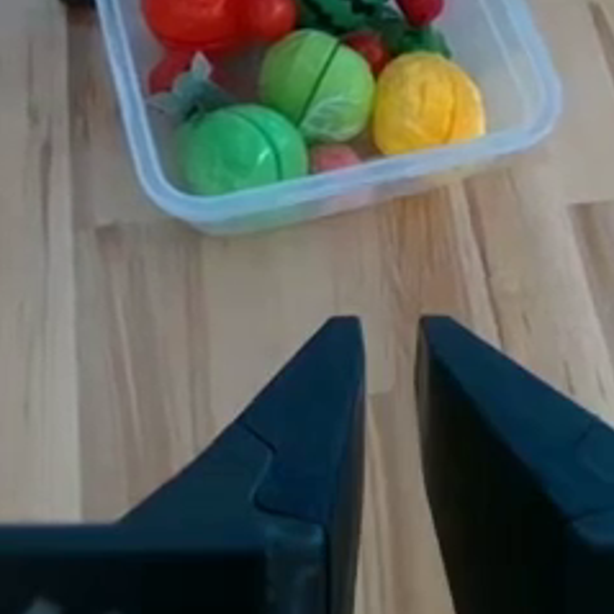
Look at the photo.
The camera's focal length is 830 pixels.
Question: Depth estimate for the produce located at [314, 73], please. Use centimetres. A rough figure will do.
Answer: 37

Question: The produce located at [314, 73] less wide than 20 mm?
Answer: no

